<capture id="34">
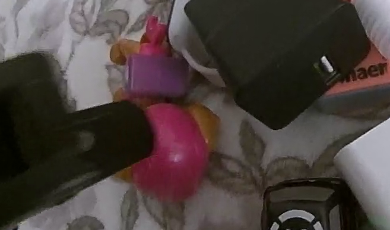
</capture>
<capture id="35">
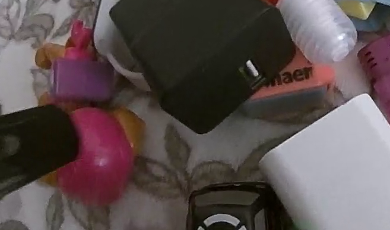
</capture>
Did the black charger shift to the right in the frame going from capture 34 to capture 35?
No.

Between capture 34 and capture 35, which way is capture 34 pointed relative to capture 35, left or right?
Left.

